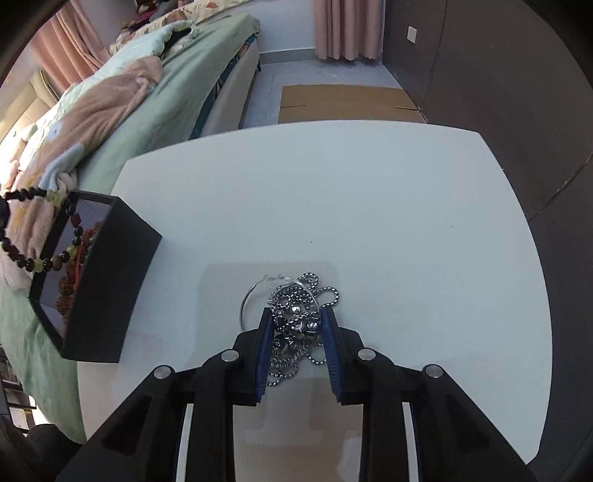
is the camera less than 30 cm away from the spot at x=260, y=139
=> Yes.
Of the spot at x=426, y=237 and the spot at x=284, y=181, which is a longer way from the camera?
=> spot at x=284, y=181
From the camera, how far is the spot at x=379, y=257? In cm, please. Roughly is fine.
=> 14
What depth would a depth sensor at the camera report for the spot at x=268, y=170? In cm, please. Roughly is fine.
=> 18
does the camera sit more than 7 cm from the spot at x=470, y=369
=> Yes.
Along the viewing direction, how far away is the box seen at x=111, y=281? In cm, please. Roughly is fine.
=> 12
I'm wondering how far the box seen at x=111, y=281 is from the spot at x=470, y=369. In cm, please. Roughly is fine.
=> 25
